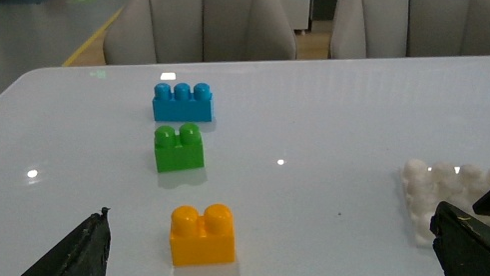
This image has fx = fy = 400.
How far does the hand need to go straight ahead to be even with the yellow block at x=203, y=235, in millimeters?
202 mm
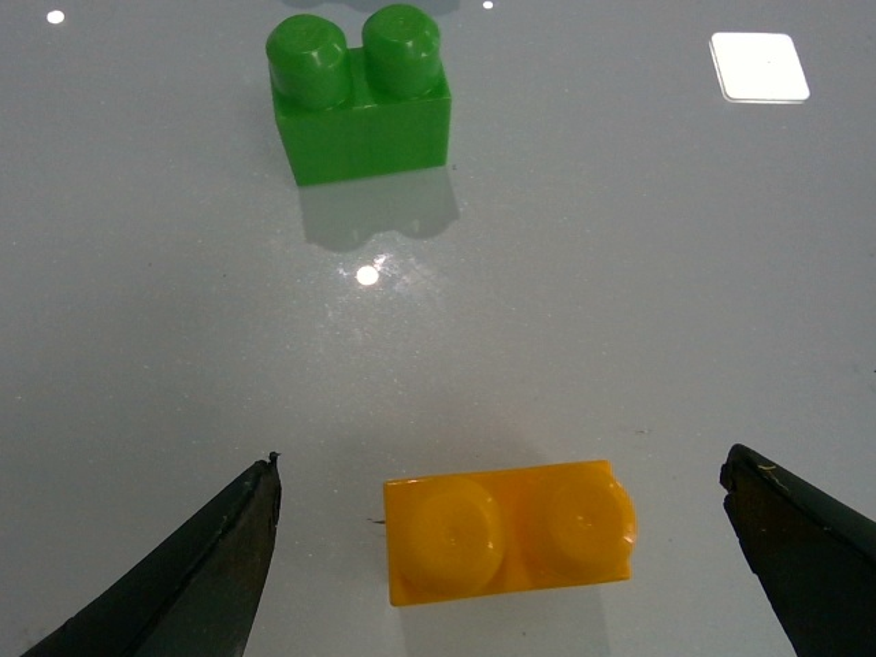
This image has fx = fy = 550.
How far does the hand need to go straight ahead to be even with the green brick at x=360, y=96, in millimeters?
133 mm
